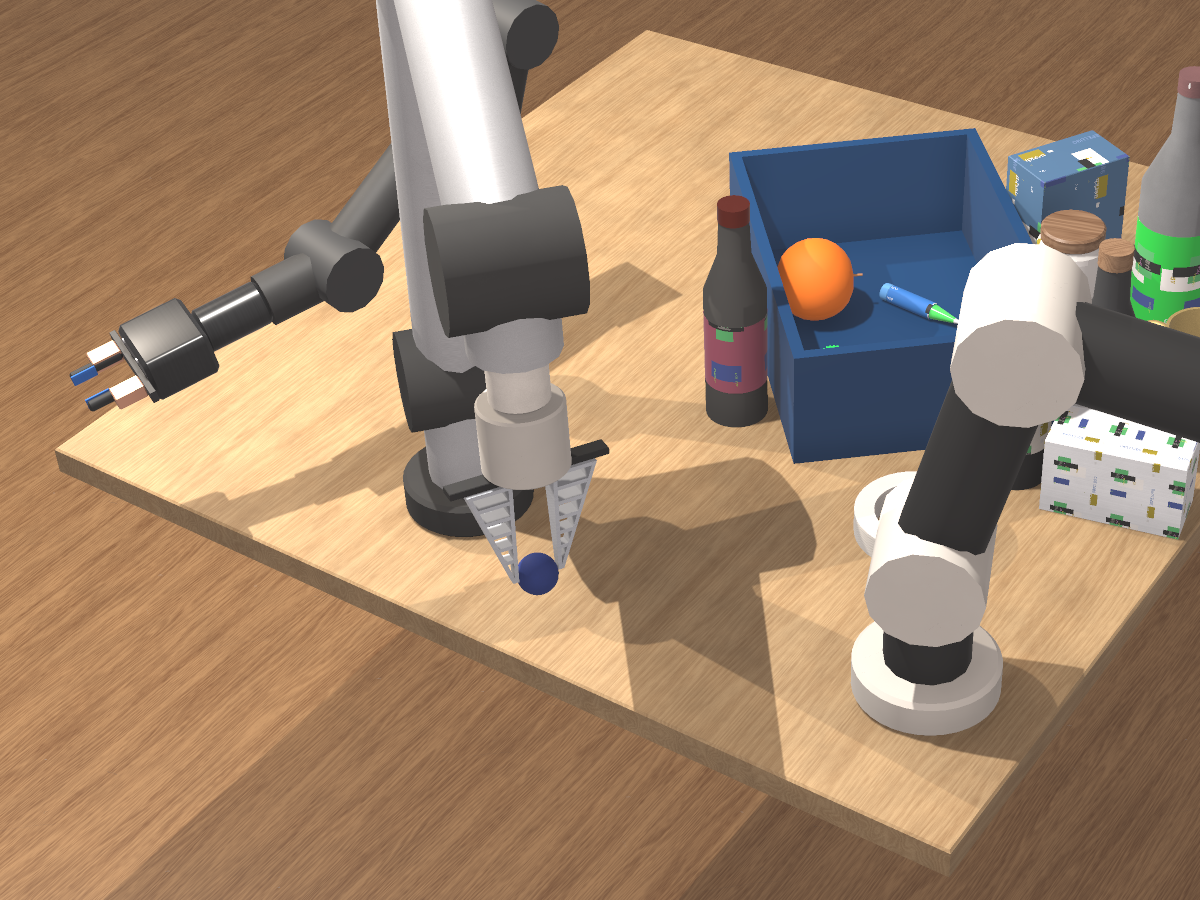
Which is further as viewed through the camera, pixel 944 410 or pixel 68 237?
pixel 68 237

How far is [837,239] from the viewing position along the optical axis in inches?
94.77

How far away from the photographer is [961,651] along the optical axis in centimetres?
180.5

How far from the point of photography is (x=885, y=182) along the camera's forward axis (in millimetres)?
2371

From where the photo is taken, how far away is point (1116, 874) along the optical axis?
263.1 centimetres

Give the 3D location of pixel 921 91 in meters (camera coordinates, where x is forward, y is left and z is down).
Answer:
(4.157, -0.593, -0.661)

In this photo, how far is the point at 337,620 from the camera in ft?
10.037

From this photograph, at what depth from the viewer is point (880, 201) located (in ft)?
7.824

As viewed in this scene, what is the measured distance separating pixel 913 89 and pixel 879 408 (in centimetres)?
219.6

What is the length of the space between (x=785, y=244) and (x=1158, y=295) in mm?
423

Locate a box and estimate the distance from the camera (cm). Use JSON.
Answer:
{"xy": [1118, 472], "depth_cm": 198.0}

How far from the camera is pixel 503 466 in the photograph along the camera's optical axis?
161.5 cm

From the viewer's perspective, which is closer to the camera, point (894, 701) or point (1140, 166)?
point (894, 701)

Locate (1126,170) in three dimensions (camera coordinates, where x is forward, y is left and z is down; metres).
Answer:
(2.234, -0.522, -0.277)

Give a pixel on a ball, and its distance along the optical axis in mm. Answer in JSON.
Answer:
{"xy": [538, 573], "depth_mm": 1686}

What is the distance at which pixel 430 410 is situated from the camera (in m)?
1.970

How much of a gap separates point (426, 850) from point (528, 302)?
133.0 centimetres

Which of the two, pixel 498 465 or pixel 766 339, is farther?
pixel 766 339

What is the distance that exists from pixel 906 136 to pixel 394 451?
2.102 ft
